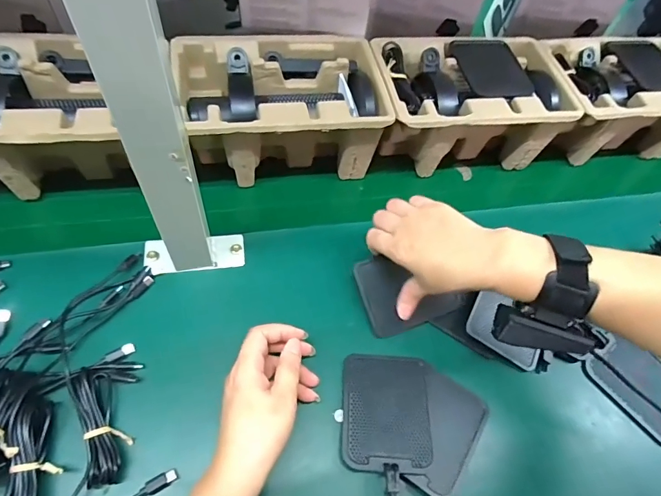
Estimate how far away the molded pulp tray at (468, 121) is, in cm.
53.5
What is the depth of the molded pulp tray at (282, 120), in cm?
48.9
